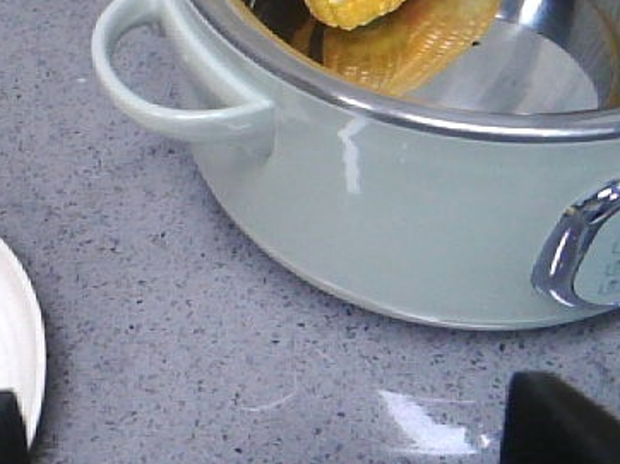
What's the distance to the grey worktop at column 250, row 365 from the camera position?
33.2cm

Checking: how far is the spot at pixel column 110, row 237 from my camera right now?
36.5cm

The spot at pixel column 369, row 367 and the grey worktop at column 250, row 365: distance?
4.6cm

How far from the camera would you say the spot at pixel column 146, row 266 is?
35.7cm

Distance, the spot at pixel column 146, row 266 to the spot at pixel column 230, row 374?
6.2cm

What's the straight distance from the spot at pixel column 442, row 36 over to the spot at pixel column 153, row 386?
20.0cm

